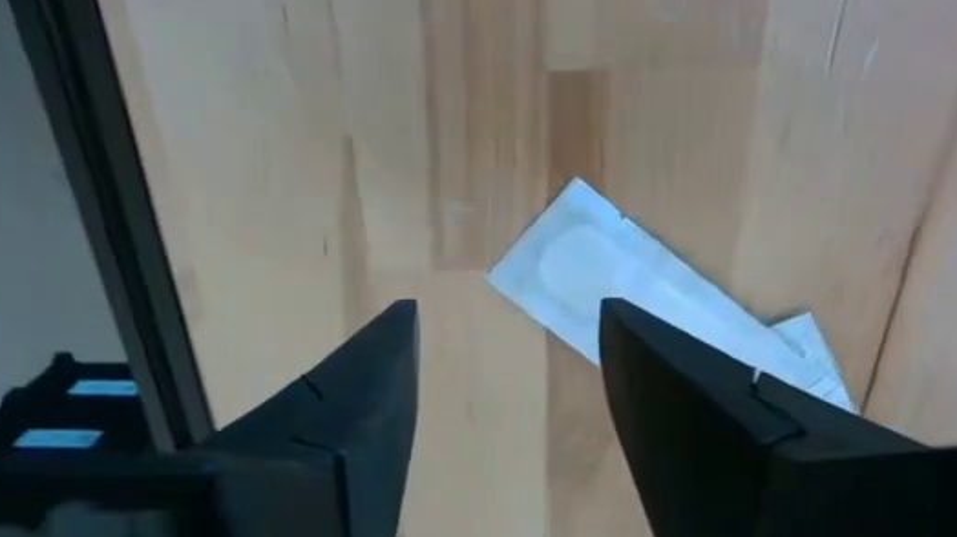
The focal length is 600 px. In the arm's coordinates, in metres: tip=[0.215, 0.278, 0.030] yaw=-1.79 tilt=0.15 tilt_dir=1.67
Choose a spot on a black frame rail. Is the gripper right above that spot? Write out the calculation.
Black frame rail: at (86, 179)
Going straight down, the gripper lands at: (532, 250)
Gap right in the picture ≈ -0.108 m
Gap up in the picture ≈ 0.015 m
Picture right, in the arm's axes = (cos(yaw), sin(yaw)) = (cos(-1.79), sin(-1.79)) = (-0.217, -0.976)
Picture up, in the arm's axes = (-sin(yaw), cos(yaw)) = (0.976, -0.217)
Move = gap right × picture right + gap up × picture up = -0.108 × (-0.217, -0.976) + 0.015 × (0.976, -0.217) = (0.038, 0.102) m
Goal = tip + move = (0.215, 0.278) + (0.038, 0.102) = (0.253, 0.380) m
Distance to move = √(0.038² + 0.102²) = 0.109 m
Lined up (within 0.02 m)? 0.109 ≥ 0.02, so no
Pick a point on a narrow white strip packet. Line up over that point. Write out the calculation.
Narrow white strip packet: at (618, 278)
Going straight down, the gripper lands at: (532, 250)
Gap right in the picture ≈ 0.020 m
Gap up in the picture ≈ -0.006 m
Picture right, in the arm's axes = (cos(yaw), sin(yaw)) = (cos(-1.79), sin(-1.79)) = (-0.217, -0.976)
Picture up, in the arm's axes = (-sin(yaw), cos(yaw)) = (0.976, -0.217)
Move = gap right × picture right + gap up × picture up = 0.020 × (-0.217, -0.976) + (-0.006) × (0.976, -0.217) = (-0.010, -0.018) m
Goal = tip + move = (0.215, 0.278) + (-0.010, -0.018) = (0.205, 0.260) m
Distance to move = √((-0.010)² + (-0.018)²) = 0.021 m
Already lined up (within 0.02 m)? 0.021 ≥ 0.02, so no
